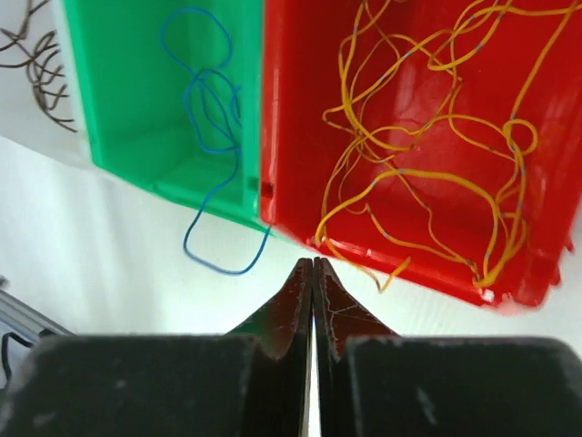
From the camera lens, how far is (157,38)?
0.243 metres

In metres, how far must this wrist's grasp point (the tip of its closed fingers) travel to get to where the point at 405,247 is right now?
0.074

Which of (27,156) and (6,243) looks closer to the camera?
(27,156)

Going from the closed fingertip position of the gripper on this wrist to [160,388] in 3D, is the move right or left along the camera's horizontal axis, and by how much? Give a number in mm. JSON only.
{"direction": "left", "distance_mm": 19}

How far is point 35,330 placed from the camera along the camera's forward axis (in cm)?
61.8

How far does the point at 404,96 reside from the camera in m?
0.203

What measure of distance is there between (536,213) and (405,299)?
0.136 m

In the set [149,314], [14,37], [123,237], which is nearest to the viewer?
[14,37]

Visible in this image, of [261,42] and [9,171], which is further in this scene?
[9,171]

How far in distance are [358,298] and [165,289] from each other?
21.1 cm

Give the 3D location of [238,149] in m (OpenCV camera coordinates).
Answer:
(-0.036, -0.048, 0.277)

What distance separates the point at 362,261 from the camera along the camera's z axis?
0.207 metres

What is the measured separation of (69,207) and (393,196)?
0.358 m

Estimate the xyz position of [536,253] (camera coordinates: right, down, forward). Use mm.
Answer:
(86, 12, 131)

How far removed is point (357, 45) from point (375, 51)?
11mm

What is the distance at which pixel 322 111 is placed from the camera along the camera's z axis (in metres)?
0.186

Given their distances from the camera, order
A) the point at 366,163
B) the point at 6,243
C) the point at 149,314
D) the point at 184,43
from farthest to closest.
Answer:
1. the point at 6,243
2. the point at 149,314
3. the point at 184,43
4. the point at 366,163

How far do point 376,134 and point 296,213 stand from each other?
0.068m

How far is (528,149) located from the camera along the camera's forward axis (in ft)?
0.477

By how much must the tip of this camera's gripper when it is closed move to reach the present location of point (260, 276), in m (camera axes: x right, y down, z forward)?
(-0.032, 0.029, 0.170)

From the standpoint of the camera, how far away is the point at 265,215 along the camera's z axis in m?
0.184

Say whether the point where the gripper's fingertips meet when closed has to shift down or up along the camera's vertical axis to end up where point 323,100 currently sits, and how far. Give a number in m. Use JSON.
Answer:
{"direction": "up", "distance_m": 0.073}

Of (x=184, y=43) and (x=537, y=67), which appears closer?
(x=537, y=67)

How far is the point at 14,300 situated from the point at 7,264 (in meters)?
0.077

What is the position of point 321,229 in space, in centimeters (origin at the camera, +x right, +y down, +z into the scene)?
(1.7, 0.6, 21.5)

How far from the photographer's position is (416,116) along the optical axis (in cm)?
20.4

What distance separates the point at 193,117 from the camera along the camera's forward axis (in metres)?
0.285
